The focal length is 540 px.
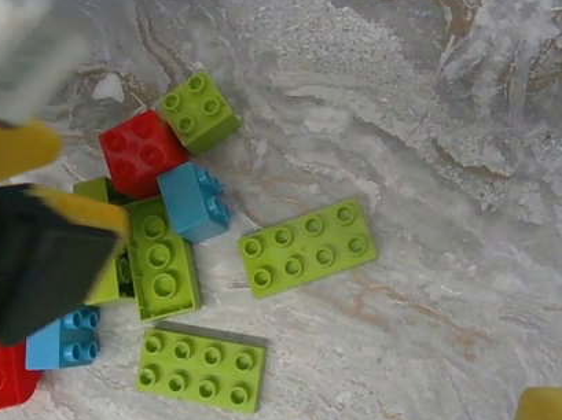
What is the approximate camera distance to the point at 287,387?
10.30 inches

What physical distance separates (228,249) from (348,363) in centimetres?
8.3

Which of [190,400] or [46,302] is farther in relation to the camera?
[190,400]

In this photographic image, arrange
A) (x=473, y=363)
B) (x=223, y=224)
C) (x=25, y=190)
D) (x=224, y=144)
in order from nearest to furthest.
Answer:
(x=25, y=190)
(x=473, y=363)
(x=223, y=224)
(x=224, y=144)

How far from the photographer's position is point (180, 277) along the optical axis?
10.80 inches

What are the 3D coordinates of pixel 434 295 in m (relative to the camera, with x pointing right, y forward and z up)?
(0.072, 0.257, -0.041)

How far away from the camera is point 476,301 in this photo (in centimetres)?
25.3

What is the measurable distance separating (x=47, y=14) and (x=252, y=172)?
0.159 metres

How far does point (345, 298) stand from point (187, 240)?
86mm

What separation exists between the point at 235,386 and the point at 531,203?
16.3 cm

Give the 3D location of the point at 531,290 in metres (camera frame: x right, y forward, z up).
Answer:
(0.113, 0.250, -0.037)

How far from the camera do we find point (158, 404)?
27.2cm

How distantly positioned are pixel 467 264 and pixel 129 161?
0.559 ft

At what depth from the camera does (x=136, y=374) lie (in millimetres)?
278

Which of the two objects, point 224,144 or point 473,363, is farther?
point 224,144

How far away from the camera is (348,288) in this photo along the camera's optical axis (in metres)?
0.266

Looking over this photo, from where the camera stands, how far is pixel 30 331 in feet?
0.621

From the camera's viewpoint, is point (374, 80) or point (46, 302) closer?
point (46, 302)

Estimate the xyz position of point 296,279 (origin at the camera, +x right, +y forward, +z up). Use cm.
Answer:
(0.7, 26.3, -3.4)

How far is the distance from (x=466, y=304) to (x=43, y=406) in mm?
228

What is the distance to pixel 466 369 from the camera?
0.814ft

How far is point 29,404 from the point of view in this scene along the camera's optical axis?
0.286 m

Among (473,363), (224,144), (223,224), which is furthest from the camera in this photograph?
(224,144)
